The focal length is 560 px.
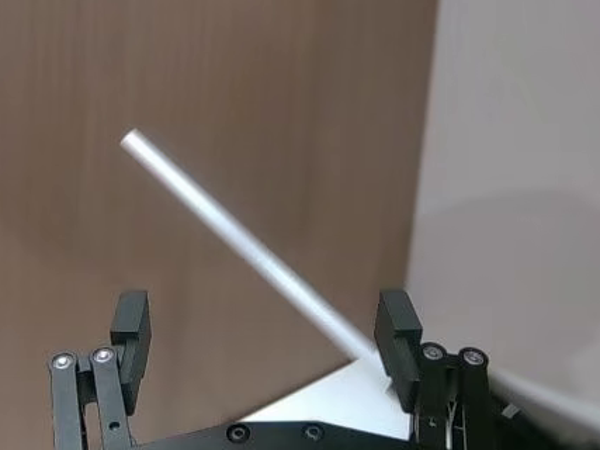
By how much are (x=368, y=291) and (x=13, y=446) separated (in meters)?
0.502

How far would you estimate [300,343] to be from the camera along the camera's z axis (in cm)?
67.1

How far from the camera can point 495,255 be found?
2.578ft

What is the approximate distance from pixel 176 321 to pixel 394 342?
376 mm

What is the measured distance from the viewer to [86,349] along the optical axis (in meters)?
0.428

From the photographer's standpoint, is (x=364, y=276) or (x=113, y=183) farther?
(x=364, y=276)

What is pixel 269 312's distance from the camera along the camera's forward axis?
0.609 metres

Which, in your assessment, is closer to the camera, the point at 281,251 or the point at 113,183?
the point at 113,183

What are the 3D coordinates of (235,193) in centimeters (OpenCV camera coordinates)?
(-6.3, -3.1, 53.1)

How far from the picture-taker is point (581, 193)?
0.712 metres

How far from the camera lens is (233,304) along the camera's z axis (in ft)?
1.836

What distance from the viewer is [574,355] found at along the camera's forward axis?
0.745m

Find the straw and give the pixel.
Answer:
[232,235]

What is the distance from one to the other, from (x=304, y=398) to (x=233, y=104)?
37.2 centimetres

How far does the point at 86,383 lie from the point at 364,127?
597mm

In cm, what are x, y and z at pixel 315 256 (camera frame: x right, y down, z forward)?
(1.7, 3.7, 66.2)

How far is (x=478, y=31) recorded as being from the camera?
0.756 meters

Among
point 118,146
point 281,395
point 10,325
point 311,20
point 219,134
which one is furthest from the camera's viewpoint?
point 281,395
